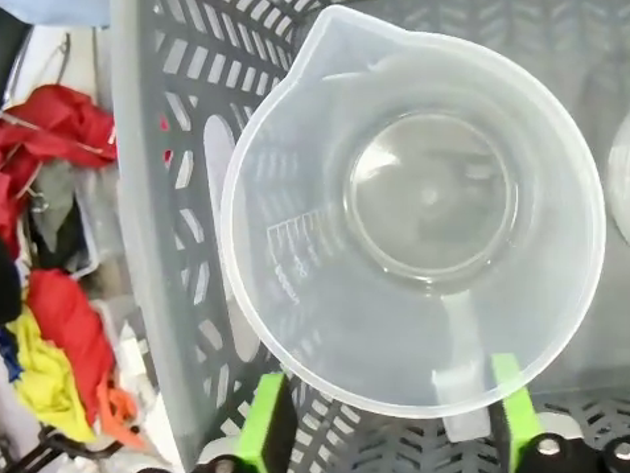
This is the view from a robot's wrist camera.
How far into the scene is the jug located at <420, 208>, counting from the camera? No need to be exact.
20 centimeters
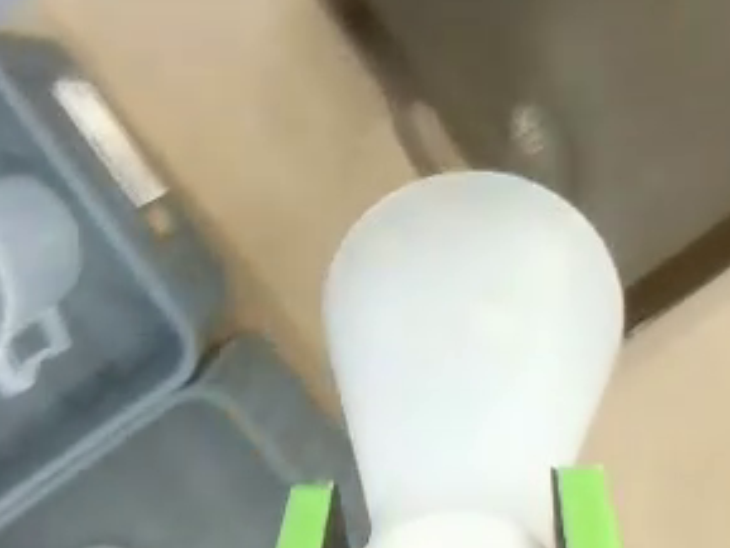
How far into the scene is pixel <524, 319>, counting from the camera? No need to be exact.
20 centimeters
